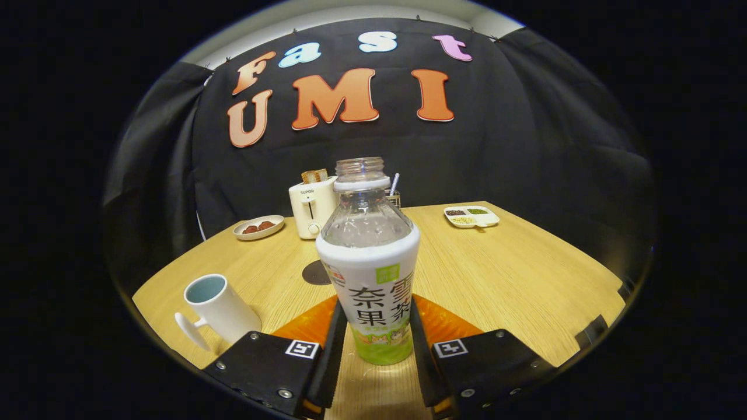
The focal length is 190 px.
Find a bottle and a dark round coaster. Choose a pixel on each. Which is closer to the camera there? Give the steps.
Bottle: pixel (369, 237), depth ≈ 8.5 cm
Dark round coaster: pixel (315, 273), depth ≈ 32.9 cm
Comparison: 8.5 < 32.9
Closer to the camera: bottle
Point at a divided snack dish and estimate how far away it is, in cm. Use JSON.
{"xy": [481, 217], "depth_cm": 47.9}
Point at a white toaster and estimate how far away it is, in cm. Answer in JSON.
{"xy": [315, 199], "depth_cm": 44.9}
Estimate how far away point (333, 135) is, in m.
0.66
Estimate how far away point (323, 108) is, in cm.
61.9
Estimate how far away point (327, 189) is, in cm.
46.1
